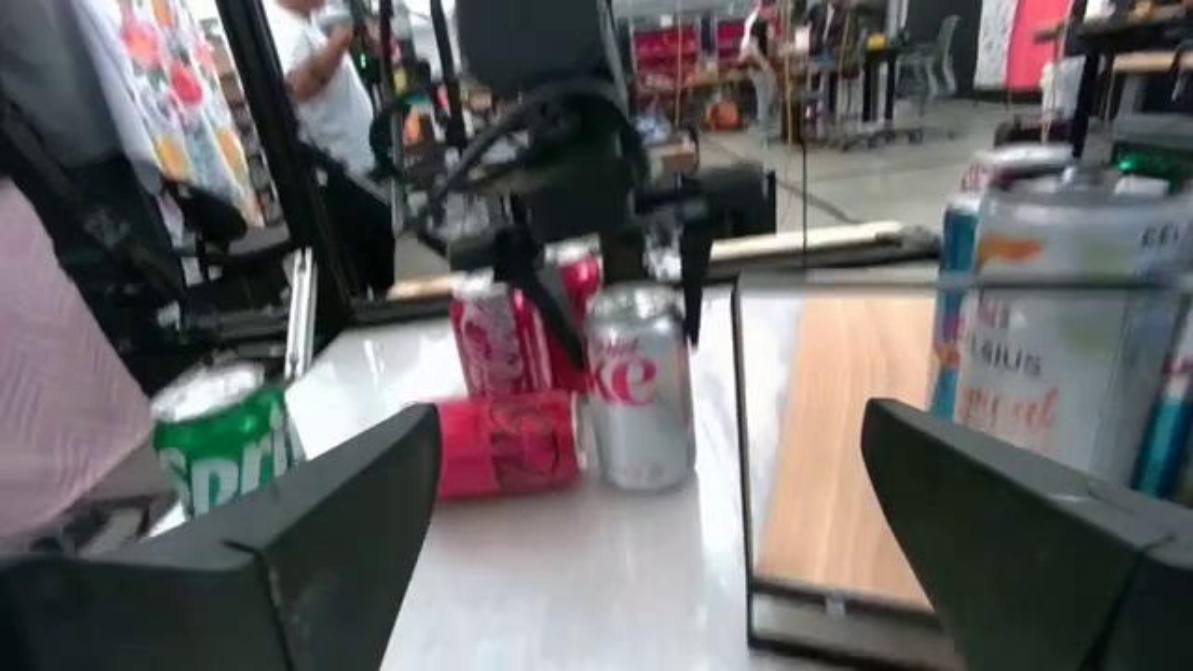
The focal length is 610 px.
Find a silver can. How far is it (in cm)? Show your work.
Position in the image: (640, 375)
Edge pixels: (631, 283), (645, 490)
Size in pixels = √((645 − 631)² + (490 − 283)²) = 207 px
Real size ≈ 13.2 cm
Depth = focal length × real size ÷ size in pixels = 610 × 13.2 ÷ 207 = 38.9 cm
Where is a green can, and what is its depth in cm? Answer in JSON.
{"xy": [226, 440], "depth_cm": 30.8}
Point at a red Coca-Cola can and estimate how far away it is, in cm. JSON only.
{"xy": [494, 315], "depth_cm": 41.6}
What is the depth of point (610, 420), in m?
0.377
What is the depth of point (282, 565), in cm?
6.4
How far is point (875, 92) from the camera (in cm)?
448.7
